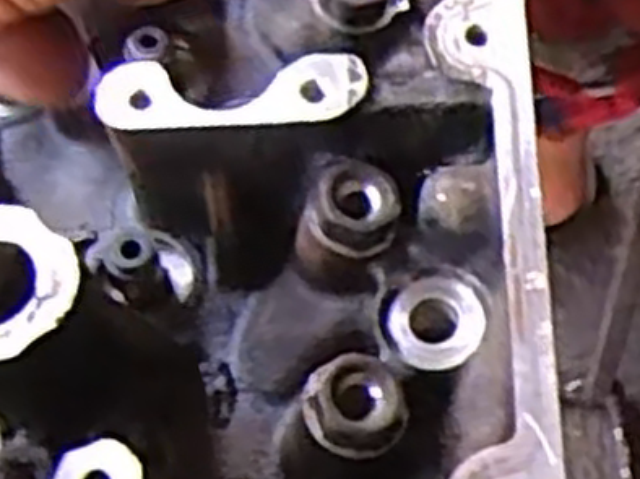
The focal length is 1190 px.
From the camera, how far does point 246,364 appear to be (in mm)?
279

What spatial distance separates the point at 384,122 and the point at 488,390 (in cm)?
6.3

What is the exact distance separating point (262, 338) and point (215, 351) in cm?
1.3

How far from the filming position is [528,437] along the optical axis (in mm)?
218

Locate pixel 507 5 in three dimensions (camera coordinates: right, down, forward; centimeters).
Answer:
(4.1, -5.1, 26.2)

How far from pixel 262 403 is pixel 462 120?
0.260 ft

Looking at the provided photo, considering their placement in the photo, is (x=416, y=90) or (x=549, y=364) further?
(x=416, y=90)

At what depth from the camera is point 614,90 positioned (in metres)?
0.488

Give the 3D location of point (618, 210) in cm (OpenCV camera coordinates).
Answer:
(21.1, -2.1, 84.1)

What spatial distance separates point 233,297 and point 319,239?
0.037 m

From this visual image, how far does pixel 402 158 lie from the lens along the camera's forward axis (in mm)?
273

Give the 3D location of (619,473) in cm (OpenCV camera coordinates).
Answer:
(18.6, 14.5, 73.9)

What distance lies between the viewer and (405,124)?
26.2cm

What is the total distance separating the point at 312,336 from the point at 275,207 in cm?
3.2

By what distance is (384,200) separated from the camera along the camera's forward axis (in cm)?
25.7

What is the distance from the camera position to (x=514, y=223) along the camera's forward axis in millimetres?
239

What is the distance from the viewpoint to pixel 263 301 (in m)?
0.286

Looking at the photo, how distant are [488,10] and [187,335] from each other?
0.340ft

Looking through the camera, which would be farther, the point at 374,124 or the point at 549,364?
the point at 374,124

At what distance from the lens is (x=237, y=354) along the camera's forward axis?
0.281 m
